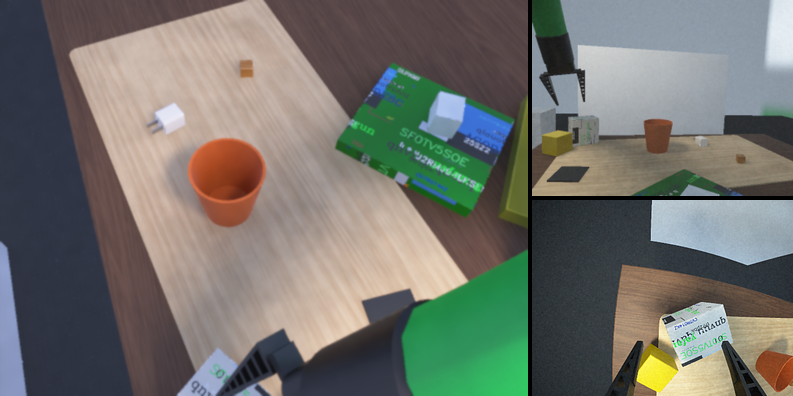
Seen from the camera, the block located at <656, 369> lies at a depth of 17.9 centimetres.
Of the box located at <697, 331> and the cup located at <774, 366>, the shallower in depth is the box.
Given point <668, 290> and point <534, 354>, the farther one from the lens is point <534, 354>.
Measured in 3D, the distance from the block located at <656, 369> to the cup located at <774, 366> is 23.0 centimetres.
